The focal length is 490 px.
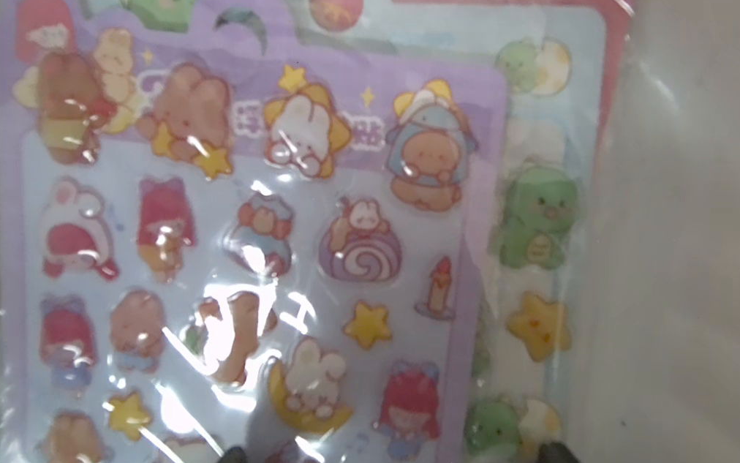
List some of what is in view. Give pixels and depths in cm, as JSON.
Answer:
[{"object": "stickers", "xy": [259, 250], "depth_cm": 9.2}]

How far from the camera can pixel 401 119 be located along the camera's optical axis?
0.084 meters

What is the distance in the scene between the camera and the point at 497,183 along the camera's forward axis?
86 millimetres

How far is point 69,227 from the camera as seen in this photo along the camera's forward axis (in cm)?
9.3

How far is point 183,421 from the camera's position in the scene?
0.327ft

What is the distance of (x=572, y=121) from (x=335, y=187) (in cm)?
4.4

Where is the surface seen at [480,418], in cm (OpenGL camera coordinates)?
(2.1, -3.3, -9.4)

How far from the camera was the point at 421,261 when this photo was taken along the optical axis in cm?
9.0

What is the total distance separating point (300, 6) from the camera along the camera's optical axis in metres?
0.082

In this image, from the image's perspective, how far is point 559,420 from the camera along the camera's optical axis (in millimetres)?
95

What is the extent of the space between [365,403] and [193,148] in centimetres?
5.4

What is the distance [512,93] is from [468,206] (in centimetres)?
2.0

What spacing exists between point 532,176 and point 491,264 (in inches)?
0.66

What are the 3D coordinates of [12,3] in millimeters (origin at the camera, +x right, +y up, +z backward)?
(-61, 37, -86)

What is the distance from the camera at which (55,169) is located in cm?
9.1
